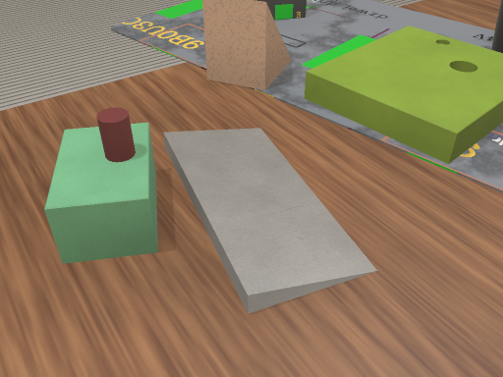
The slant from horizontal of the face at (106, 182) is 0 deg.
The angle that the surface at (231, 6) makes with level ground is 90 deg.
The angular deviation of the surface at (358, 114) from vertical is 0 deg.
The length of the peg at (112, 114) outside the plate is 2 cm.
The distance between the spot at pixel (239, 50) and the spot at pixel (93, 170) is 17 cm.
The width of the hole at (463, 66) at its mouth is 2 cm.
